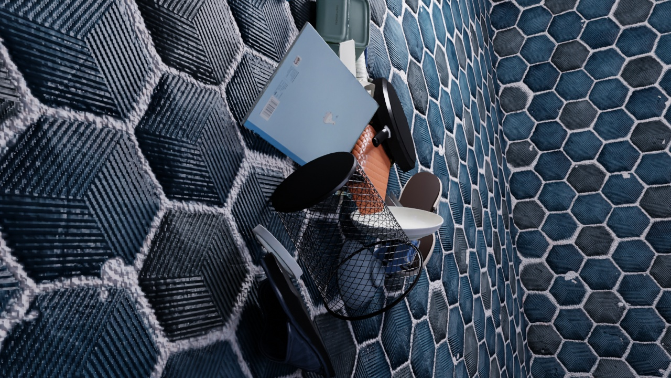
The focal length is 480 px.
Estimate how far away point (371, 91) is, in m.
1.083
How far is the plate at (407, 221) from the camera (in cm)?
94.7
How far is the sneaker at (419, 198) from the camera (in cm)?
116.2
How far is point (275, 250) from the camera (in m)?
0.668
